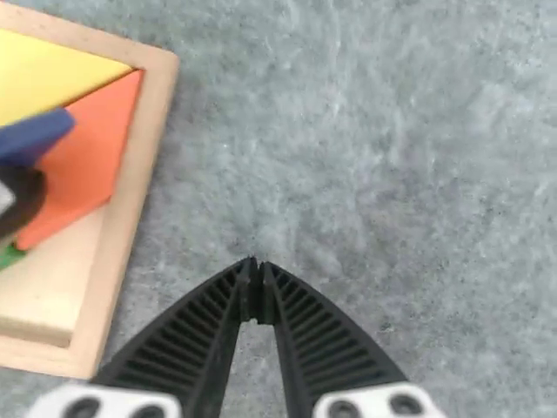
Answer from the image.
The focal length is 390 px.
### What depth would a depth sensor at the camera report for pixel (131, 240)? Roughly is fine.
It's about 0.15 m away.

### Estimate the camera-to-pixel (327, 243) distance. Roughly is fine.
It's about 0.16 m away.

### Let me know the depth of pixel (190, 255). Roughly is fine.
That's 0.15 m.

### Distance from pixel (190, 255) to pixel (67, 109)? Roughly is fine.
Around 0.07 m, point to point.

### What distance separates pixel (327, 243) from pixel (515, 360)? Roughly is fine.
Somewhere around 0.10 m.

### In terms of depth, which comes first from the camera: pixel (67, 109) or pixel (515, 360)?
Pixel (67, 109), I think.

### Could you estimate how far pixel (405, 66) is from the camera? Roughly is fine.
Its depth is about 0.17 m.

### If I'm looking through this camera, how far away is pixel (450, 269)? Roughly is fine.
Close to 0.17 m.

